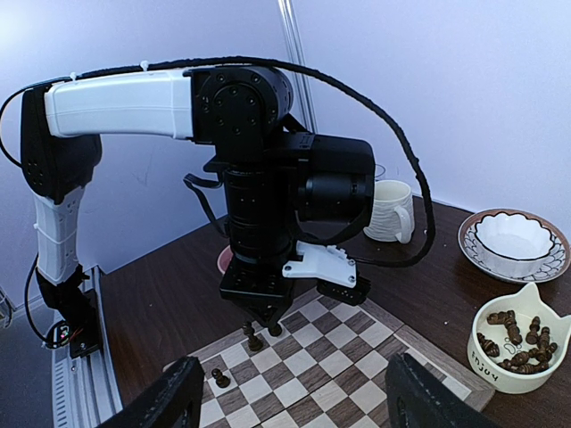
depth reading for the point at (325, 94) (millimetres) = 825
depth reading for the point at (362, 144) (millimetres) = 233
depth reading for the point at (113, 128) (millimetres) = 233
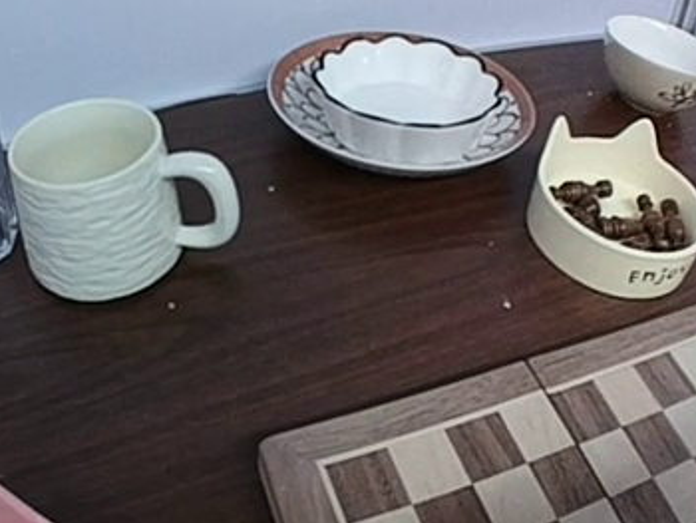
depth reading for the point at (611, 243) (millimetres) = 393
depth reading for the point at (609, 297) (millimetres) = 414
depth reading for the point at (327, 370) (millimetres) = 356
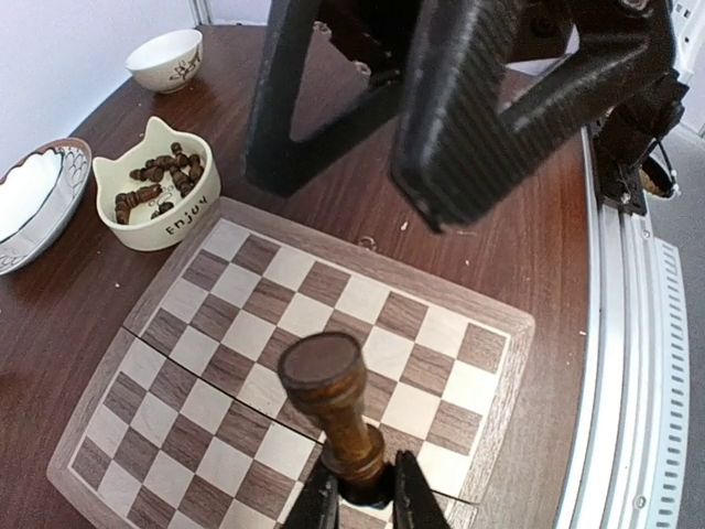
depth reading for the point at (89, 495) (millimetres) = 184
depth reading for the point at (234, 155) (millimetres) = 373
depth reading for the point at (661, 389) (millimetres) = 247
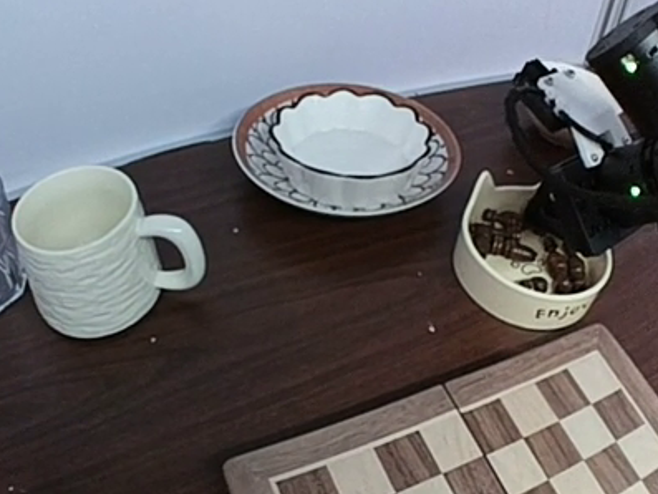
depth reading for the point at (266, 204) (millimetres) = 486
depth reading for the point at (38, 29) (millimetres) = 419
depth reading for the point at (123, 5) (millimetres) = 446
